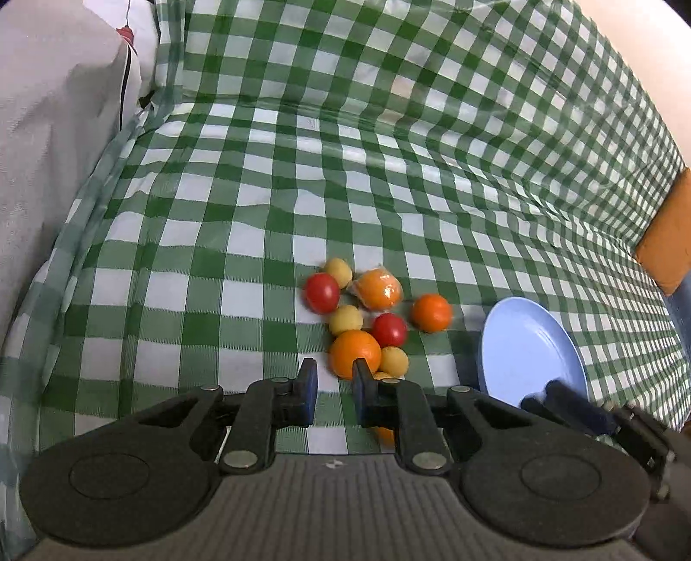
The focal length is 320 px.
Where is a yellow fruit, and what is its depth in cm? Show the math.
Location: (346, 318)
Opposite edges: (329, 324), (361, 314)
Size in pixels = √((361 − 329)² + (324 − 314)²) = 34 px
Real size ≈ 2.8 cm
Distance = focal length × real size / size in pixels = 320 × 2.8 / 34 = 26.4 cm
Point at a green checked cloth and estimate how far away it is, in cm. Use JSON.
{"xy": [483, 150], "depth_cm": 50.9}
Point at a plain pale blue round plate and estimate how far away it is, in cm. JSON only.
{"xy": [526, 349], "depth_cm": 32.7}
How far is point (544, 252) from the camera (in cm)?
46.3
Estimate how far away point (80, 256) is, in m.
0.201
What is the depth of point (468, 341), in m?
0.312
